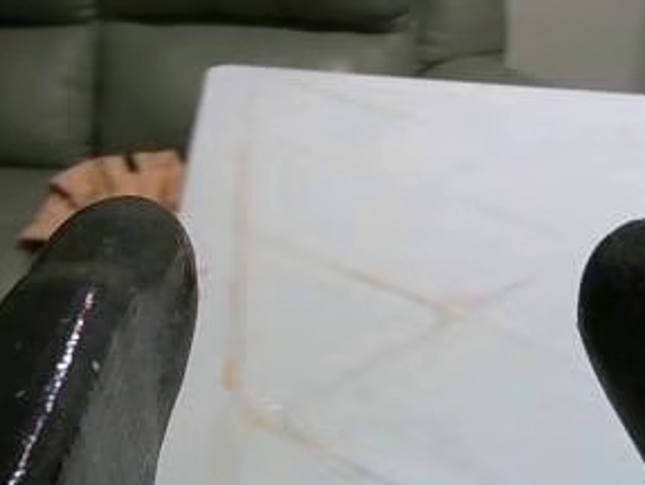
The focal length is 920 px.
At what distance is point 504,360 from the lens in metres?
0.371

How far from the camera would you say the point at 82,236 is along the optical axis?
8.9cm

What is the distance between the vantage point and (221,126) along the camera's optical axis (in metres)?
0.642

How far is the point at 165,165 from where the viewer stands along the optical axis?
4.040ft

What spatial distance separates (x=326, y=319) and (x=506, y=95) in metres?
0.512

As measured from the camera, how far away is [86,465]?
6.7cm

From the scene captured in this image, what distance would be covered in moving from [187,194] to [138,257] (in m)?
0.423

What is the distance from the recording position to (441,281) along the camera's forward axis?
16.94 inches

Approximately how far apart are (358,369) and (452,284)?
89 millimetres

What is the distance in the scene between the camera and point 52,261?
8.5 cm

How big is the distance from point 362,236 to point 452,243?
0.046m

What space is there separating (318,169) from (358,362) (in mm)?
221

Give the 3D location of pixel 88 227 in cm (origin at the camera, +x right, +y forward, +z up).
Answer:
(-2.3, 9.1, 0.2)

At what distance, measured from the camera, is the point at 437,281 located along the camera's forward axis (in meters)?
0.430

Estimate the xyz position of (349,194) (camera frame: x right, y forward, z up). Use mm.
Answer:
(15, 523, 28)

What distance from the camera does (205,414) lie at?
1.064ft

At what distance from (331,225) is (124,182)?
29.12 inches

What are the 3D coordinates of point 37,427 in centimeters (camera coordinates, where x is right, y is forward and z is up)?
(-1.9, 6.4, -1.2)
